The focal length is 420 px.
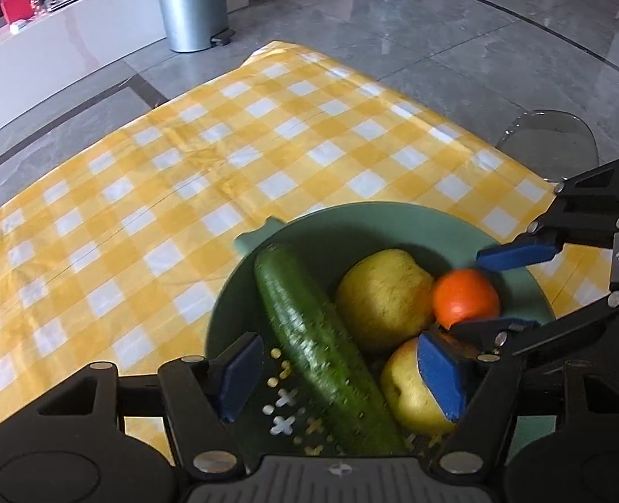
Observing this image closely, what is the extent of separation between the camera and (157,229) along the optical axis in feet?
1.201

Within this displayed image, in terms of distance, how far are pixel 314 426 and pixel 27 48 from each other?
5.198 feet

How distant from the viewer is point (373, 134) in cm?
43.3

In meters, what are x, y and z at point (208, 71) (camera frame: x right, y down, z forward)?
(-0.358, -0.619, 1.325)

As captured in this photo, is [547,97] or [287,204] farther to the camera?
[547,97]

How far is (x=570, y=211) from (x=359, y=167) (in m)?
0.236

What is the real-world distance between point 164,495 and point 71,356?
0.992ft

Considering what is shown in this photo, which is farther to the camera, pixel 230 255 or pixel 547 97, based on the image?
pixel 547 97

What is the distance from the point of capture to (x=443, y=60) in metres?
1.326

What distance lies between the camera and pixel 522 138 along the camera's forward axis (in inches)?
24.89

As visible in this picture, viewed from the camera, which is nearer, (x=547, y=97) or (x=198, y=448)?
(x=198, y=448)

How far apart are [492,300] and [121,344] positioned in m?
0.272

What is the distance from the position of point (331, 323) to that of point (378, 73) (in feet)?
4.021

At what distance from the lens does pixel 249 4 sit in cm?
167.0

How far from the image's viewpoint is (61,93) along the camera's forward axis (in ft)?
4.334

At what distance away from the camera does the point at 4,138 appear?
3.893 ft

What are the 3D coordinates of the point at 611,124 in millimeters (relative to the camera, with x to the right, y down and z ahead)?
(1039, -438, 1126)

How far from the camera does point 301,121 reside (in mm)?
448

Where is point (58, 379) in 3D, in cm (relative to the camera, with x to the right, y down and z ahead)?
(-20.4, 10.3, 28.2)

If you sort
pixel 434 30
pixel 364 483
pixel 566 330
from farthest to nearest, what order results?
pixel 434 30, pixel 566 330, pixel 364 483

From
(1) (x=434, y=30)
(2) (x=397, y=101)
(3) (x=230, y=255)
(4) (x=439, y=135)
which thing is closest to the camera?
(3) (x=230, y=255)

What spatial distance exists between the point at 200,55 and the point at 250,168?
48.21 inches

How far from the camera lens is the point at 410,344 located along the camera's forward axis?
0.789 ft
